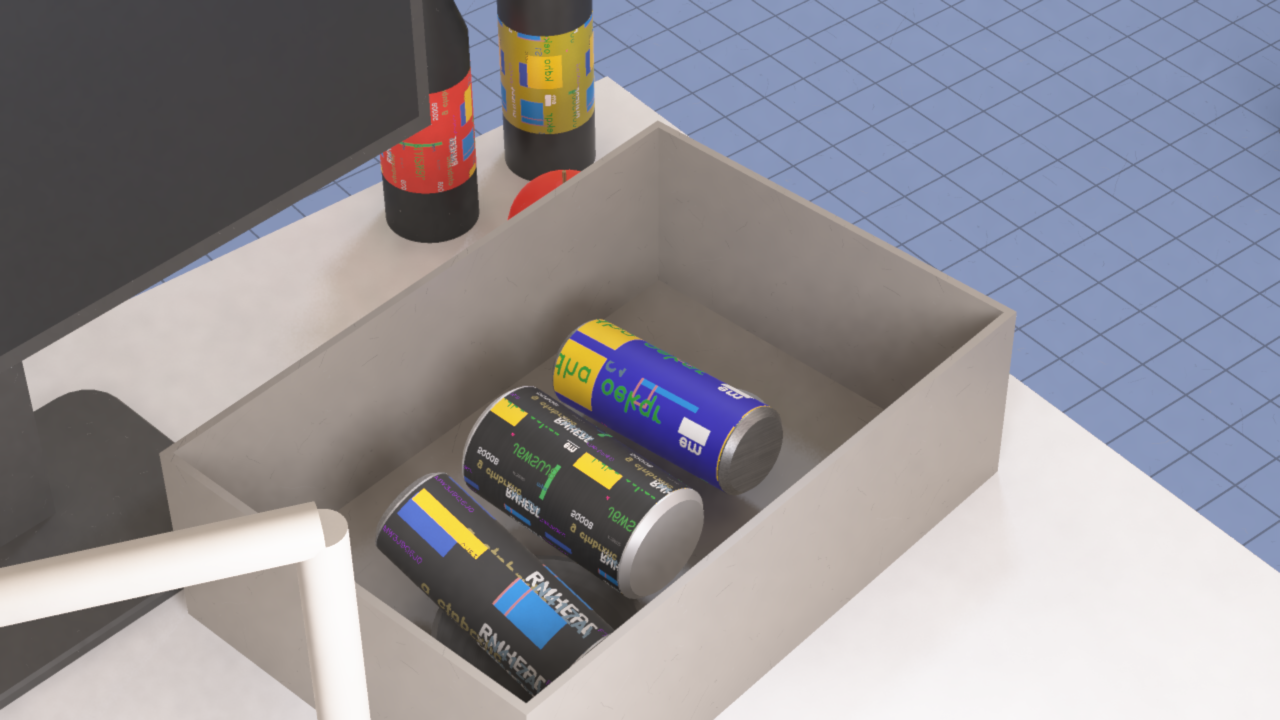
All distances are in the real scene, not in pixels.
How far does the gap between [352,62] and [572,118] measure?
0.816 ft

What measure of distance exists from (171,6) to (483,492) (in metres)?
0.30

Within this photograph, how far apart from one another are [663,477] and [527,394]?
0.307 ft

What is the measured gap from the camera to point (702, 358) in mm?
1543

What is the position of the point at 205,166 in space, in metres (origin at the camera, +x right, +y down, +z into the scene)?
(-0.232, -0.103, 1.380)

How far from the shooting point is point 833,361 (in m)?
1.52

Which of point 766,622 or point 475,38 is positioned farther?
point 475,38

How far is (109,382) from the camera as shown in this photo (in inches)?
60.42

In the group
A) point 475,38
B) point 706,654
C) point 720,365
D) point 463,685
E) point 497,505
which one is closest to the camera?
point 463,685

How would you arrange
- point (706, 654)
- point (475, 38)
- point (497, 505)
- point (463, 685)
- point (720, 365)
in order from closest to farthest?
point (463, 685)
point (706, 654)
point (497, 505)
point (720, 365)
point (475, 38)

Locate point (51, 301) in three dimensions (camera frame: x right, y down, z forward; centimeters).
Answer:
(-30.6, -3.0, 134.4)

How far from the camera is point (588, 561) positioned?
1343mm

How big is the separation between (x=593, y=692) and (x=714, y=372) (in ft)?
1.15

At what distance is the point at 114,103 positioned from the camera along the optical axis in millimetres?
1310

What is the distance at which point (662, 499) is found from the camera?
1.33 metres

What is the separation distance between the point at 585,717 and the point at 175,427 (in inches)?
15.40

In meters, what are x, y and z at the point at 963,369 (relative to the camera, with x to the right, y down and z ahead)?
(0.172, 0.005, 1.375)

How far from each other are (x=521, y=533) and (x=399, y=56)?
276 mm

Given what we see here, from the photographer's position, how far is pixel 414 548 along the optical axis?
1325mm

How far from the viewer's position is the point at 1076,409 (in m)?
2.40

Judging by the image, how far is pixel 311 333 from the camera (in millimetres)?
1566

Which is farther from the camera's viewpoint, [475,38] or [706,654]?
[475,38]
